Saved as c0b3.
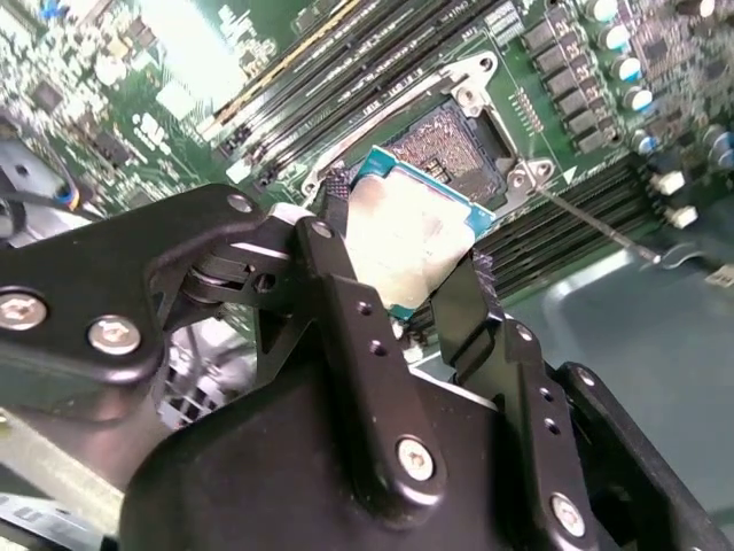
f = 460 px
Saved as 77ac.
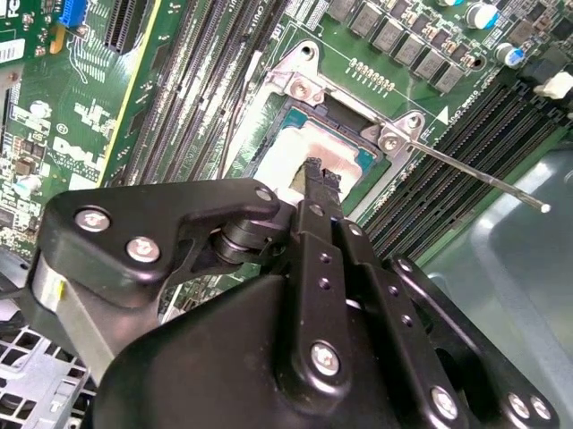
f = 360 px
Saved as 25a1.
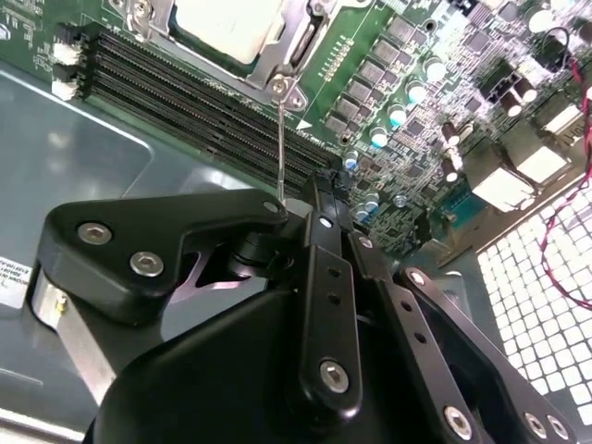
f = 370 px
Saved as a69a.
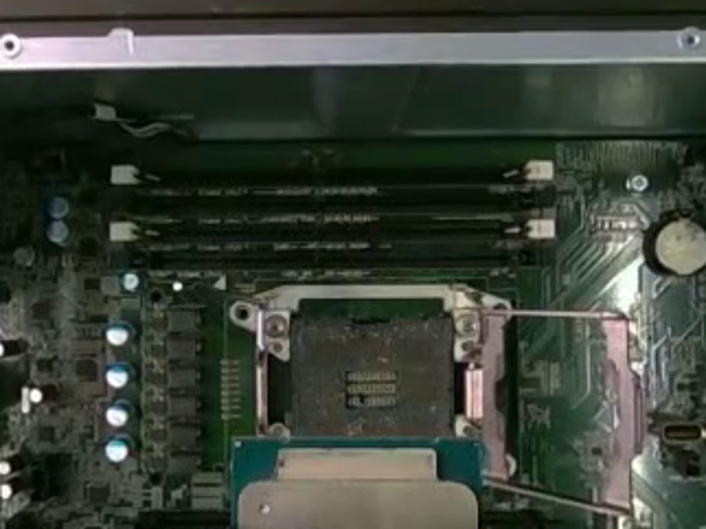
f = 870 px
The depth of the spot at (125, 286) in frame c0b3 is 6.9 cm.
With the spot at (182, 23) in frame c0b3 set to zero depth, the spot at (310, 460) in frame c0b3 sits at -11.9 cm.
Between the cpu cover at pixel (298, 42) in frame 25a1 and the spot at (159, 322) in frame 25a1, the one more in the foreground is the spot at (159, 322) in frame 25a1.
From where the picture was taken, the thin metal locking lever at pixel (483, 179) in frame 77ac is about 11.5 cm away.
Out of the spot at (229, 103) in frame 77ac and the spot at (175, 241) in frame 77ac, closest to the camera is the spot at (175, 241) in frame 77ac.
